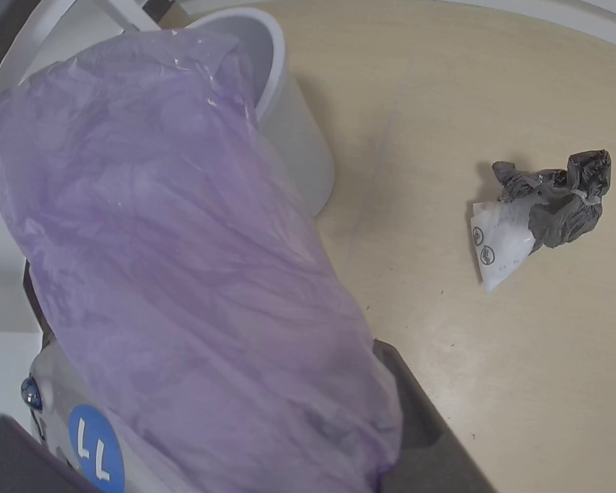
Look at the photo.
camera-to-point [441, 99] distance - 351 millimetres
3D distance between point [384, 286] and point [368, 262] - 40 millimetres
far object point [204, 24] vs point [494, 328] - point [494, 328]
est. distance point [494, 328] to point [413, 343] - 112 millimetres
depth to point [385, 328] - 351 millimetres
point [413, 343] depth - 334 millimetres
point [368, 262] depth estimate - 371 millimetres
